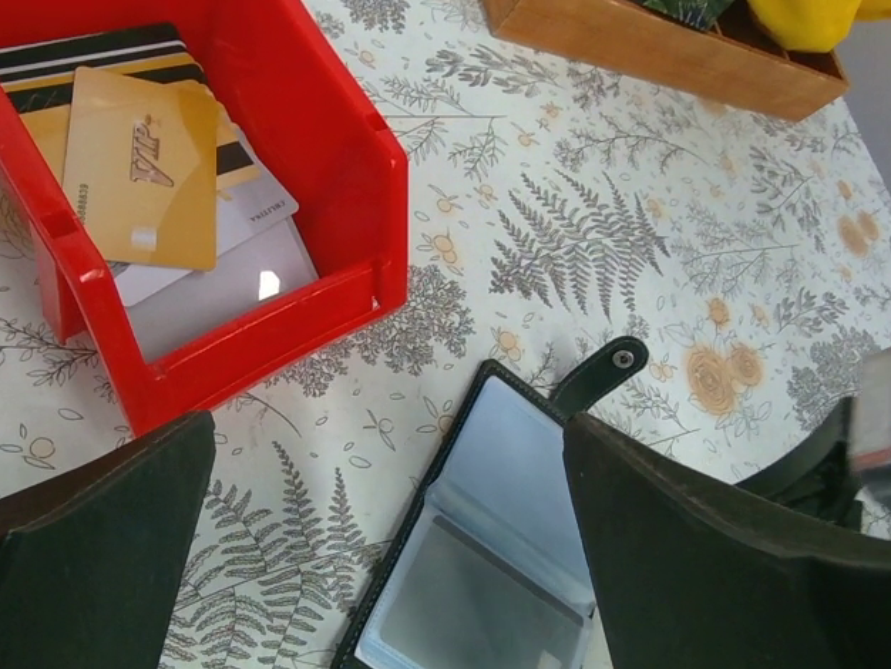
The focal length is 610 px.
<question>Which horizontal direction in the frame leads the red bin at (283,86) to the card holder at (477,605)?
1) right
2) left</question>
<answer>1)</answer>
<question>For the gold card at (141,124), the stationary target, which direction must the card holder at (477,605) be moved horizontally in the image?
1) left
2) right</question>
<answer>1)</answer>
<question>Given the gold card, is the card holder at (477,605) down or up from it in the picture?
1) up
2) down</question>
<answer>2)</answer>
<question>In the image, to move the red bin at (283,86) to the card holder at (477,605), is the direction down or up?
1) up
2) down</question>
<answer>2)</answer>
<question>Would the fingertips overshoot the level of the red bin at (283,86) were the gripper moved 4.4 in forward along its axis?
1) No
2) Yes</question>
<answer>1)</answer>
